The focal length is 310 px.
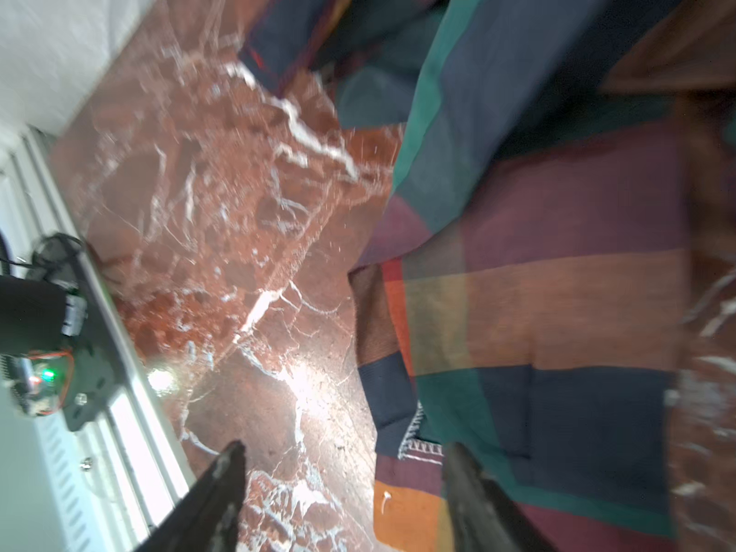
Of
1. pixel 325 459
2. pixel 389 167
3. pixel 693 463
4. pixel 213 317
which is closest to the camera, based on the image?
pixel 693 463

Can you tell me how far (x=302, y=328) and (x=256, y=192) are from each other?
0.116 m

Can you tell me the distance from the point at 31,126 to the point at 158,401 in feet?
1.522

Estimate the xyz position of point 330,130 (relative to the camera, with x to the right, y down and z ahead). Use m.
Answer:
(-0.030, -0.105, 0.239)

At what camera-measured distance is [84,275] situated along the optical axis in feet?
0.945

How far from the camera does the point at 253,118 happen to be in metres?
0.268

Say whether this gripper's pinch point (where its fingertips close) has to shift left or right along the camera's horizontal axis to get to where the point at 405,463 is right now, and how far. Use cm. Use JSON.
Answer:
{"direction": "right", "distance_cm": 2.9}

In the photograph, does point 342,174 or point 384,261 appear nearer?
point 384,261

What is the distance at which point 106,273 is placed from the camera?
0.289 metres

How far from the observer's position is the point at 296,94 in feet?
0.844

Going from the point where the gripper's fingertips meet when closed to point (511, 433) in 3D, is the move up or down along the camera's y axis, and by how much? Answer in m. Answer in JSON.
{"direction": "down", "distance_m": 0.021}

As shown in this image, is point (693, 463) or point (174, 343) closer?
point (693, 463)

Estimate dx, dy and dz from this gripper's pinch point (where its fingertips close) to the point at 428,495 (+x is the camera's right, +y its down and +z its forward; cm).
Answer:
(4.1, 5.5, 7.0)

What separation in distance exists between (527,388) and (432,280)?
0.067 metres

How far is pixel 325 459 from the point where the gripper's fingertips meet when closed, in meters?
0.111

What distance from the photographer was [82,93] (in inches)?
16.65

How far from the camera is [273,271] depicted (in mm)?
229

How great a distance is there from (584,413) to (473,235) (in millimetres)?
92

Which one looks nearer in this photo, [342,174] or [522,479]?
[522,479]

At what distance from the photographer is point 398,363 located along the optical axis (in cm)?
17.6

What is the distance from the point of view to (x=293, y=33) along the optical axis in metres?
0.179

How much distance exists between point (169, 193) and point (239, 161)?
0.082 metres

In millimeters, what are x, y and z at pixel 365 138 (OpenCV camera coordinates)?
(-3, -93, 227)

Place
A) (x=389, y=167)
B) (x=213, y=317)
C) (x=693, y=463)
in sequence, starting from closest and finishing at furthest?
(x=693, y=463) < (x=389, y=167) < (x=213, y=317)

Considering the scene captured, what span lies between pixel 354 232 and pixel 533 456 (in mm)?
152

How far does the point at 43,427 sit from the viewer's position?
0.270 metres

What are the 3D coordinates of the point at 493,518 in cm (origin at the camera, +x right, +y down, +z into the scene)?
(2.6, 4.7, 6.6)
